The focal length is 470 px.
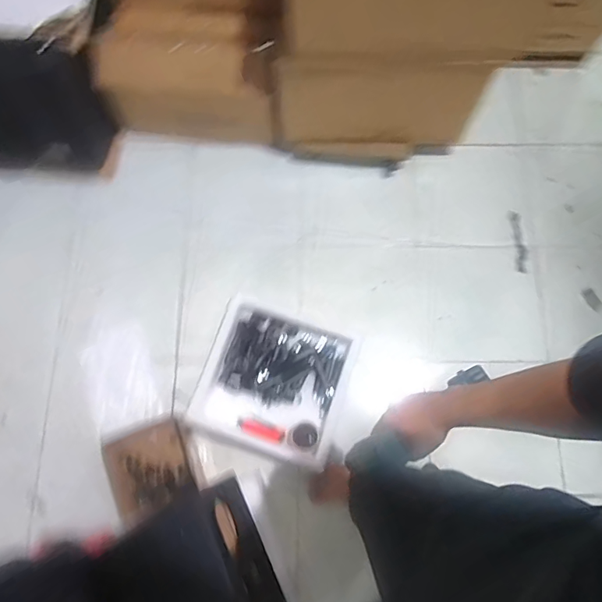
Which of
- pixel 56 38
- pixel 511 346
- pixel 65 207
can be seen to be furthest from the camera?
pixel 65 207

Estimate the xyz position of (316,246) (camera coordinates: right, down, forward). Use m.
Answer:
(0.055, -0.190, 1.635)

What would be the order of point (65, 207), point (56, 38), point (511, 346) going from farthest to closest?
point (65, 207) → point (511, 346) → point (56, 38)

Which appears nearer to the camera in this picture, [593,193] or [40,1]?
[40,1]

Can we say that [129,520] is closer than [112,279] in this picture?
Yes

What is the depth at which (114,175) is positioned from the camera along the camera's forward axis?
172.3cm

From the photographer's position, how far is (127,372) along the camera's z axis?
1.546m

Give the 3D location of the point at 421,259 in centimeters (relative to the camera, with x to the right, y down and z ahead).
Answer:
(41.2, -14.3, 162.0)

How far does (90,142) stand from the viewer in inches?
65.42

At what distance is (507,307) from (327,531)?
91.9cm

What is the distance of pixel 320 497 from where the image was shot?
139.7 cm

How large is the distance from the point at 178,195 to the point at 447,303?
1.028 m

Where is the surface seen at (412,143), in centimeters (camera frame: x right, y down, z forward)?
(40.0, -56.2, 169.8)

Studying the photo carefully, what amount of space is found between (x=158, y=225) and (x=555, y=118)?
1.567 metres

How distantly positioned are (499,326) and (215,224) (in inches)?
40.90

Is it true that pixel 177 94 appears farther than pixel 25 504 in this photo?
Yes

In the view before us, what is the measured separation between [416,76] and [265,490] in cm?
138.7

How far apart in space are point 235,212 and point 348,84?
578 mm

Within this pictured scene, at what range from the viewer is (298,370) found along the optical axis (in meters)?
1.494

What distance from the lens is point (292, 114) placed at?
1.571 m

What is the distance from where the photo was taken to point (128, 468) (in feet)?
4.617

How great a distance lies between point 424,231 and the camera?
5.780ft

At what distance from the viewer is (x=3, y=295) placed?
5.285 ft
